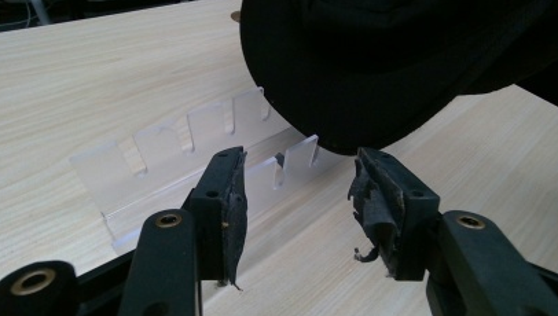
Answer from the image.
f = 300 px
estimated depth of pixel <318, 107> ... 9 inches
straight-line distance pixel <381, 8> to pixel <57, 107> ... 12 inches
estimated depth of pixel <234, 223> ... 3 inches
